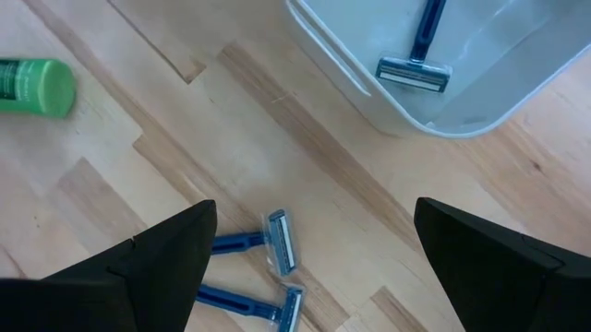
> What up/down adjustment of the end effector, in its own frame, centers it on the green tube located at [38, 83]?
3.8 centimetres up
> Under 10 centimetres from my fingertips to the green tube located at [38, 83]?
No
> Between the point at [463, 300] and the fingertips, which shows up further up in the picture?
The fingertips
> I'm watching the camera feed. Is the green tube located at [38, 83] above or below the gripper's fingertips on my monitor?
Above
